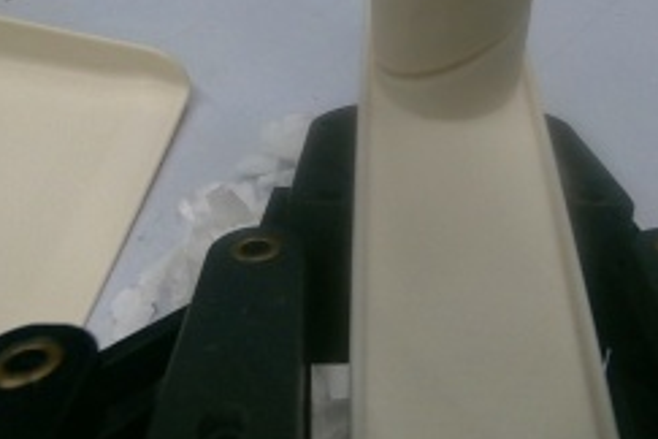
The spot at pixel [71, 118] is 0.0 cm above the table.
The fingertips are 5.9 cm off the table.
